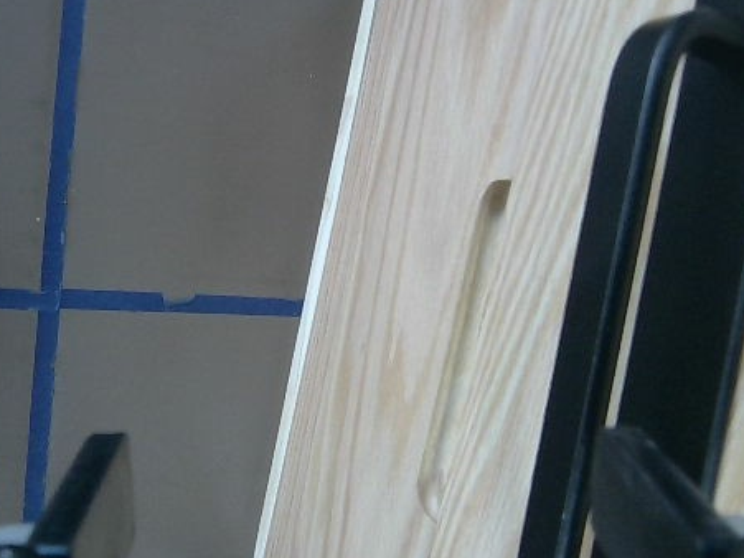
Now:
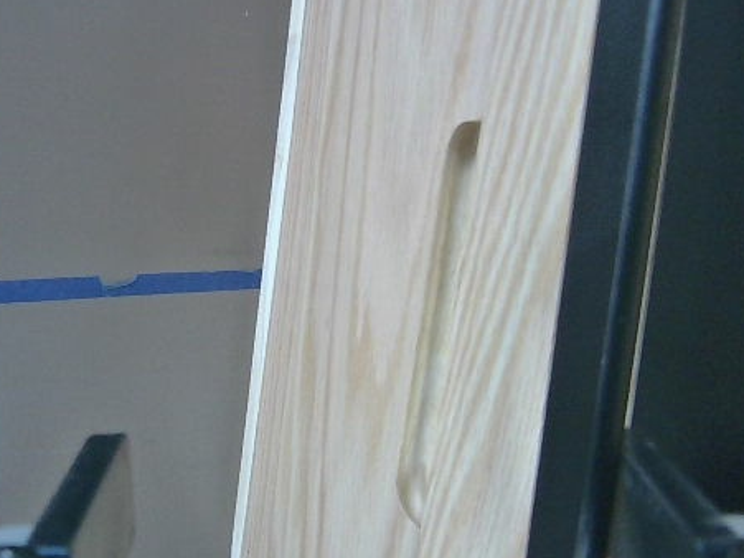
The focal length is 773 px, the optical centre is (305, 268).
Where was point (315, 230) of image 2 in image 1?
[358, 266]
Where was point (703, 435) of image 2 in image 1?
[672, 429]
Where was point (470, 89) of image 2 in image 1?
[504, 154]
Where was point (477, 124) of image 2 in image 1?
[507, 183]
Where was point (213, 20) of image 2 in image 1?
[281, 79]
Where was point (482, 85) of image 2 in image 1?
[514, 151]
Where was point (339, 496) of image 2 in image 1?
[363, 499]
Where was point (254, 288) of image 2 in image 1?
[295, 315]
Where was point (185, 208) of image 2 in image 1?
[242, 239]
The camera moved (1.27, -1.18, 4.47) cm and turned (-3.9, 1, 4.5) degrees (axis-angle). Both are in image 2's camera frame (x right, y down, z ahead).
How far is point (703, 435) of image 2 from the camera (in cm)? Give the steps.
In image 1: (672, 429)
Lens distortion: small
Without the rotation = (672, 429) rotated by (3.9, -1, -4.5) degrees = (661, 346)
Parallax in y = 346 - 435 = -89 px
Pixels from centre = 346 - 268 = 78 px
Depth = (focal length * move down - pixels from centre * move ahead) / parallax = (773 * (-1.18) - 78 * 4.47) / (-89) = (-912.14 - 348.66) / (-89) = -1260.8 / (-89) = 14.2 cm
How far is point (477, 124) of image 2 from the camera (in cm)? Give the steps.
In image 1: (507, 183)
Lens distortion: small
Without the rotation = (507, 183) rotated by (3.9, -1, -4.5) degrees = (485, 115)
Parallax in y = 115 - 124 = -9 px, too small to triangulate
Depth ≈ 22.4 cm
